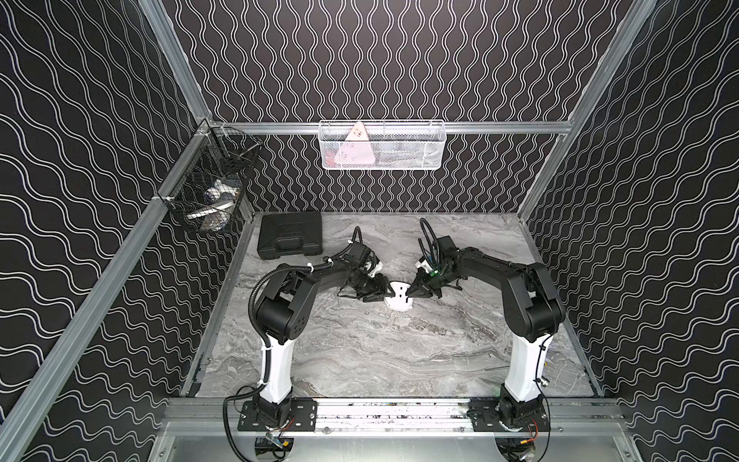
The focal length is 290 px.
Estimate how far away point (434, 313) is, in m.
0.944
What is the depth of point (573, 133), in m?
0.953
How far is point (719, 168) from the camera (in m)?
0.544
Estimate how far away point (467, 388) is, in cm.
80.7
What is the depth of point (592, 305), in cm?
86.9
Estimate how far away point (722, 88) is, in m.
0.543
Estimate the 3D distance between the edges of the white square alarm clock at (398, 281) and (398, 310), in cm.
9.7
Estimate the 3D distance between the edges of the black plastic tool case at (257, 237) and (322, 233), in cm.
23.9
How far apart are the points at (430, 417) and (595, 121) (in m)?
1.001
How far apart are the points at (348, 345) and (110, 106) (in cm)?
81.5
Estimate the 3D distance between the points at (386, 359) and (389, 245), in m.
0.435
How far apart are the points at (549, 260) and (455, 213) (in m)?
0.401
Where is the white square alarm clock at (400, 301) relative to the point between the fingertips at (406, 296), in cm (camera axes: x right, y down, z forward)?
-2.0, 1.6, -1.0
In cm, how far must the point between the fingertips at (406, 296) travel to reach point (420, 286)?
10.2
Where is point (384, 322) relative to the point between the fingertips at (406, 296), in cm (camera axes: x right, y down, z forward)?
-7.3, 7.9, -2.2
